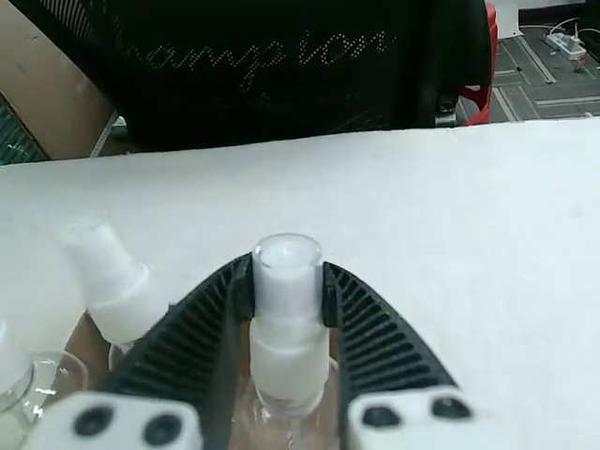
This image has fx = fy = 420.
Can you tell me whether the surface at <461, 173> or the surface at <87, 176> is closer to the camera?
the surface at <461, 173>
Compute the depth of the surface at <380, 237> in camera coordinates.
That's 12.6 inches.
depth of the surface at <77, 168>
Looks like 16.6 inches.
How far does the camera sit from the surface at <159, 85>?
About 17.7 inches from the camera.
